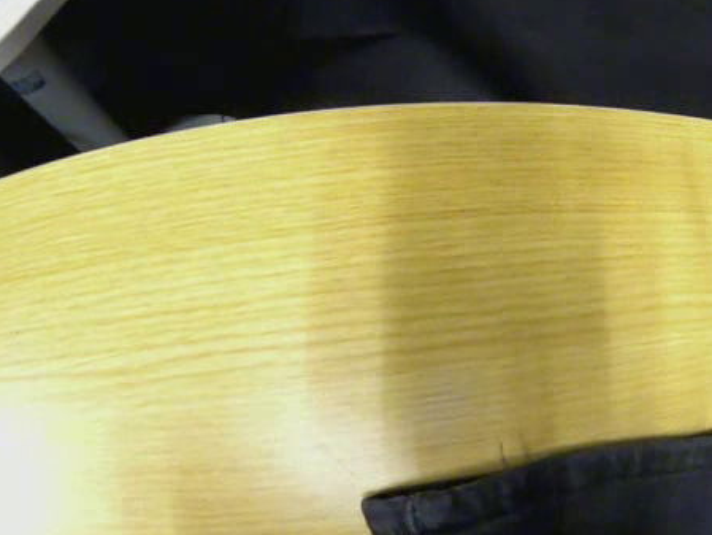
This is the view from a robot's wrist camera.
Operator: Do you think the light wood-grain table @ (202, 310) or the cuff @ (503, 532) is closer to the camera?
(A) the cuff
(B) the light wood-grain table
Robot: (A) the cuff
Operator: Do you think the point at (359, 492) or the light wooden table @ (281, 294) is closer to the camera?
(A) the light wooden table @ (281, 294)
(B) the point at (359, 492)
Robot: (B) the point at (359, 492)
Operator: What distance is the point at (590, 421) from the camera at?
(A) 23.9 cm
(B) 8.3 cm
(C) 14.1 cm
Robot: (C) 14.1 cm
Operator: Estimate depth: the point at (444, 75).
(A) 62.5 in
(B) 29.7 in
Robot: (B) 29.7 in
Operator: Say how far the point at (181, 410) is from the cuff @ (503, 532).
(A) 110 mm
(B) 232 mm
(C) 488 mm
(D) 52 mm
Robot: (A) 110 mm
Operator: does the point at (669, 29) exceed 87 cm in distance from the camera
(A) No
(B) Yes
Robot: (A) No
